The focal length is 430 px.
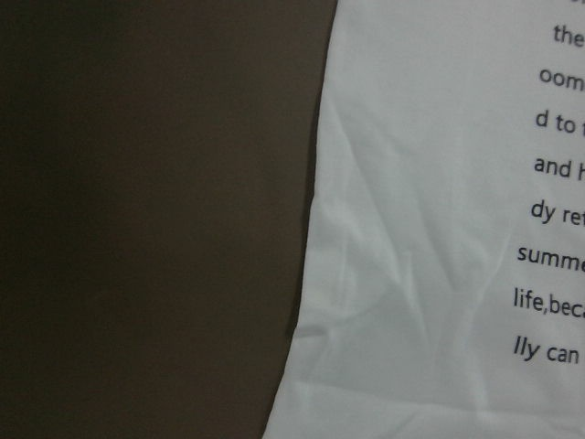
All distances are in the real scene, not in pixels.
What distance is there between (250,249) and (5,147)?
110 millimetres

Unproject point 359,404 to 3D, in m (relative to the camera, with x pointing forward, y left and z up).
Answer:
(0.193, -0.030, -0.083)

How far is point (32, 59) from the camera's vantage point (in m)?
0.177

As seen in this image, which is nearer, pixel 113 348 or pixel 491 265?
pixel 113 348

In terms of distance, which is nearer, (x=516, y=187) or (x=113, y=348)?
(x=113, y=348)

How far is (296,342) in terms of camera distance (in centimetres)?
19.0

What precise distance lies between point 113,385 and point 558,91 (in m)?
0.247

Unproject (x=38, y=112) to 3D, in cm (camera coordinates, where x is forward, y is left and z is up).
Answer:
(17.7, 10.6, 4.6)

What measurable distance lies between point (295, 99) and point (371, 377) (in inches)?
5.15

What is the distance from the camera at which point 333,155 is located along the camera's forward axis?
0.193 m

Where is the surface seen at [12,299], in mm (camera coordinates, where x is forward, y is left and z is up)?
(175, 116, -32)

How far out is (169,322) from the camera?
0.183 meters

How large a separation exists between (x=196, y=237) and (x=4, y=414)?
10.6cm

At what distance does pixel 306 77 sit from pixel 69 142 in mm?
106

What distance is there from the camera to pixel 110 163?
18.1 centimetres

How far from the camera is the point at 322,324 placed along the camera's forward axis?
0.628 ft

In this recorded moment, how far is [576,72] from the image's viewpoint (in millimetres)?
209

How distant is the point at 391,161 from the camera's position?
197 mm

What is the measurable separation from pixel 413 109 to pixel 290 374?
0.133m

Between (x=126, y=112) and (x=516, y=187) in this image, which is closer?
(x=126, y=112)

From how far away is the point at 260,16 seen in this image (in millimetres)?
190
